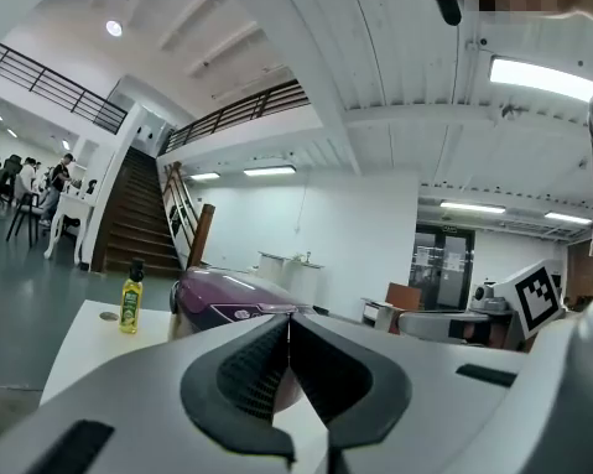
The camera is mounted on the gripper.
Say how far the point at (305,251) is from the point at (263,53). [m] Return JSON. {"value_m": 5.77}
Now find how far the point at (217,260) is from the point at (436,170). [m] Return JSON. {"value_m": 4.77}
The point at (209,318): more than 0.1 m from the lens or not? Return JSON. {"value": true}
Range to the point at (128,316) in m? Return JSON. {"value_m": 0.37}
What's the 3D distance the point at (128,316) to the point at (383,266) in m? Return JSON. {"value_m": 2.89}
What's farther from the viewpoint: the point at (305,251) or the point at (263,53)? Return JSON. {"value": "point at (263,53)"}
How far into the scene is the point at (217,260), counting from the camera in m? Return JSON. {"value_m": 4.21}
